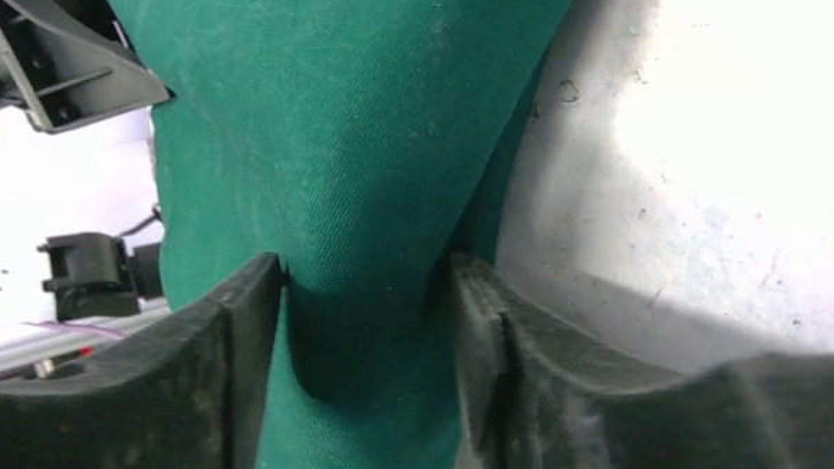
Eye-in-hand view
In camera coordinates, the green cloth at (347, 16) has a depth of 11.0 cm.
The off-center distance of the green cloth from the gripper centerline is 0.1 cm left.
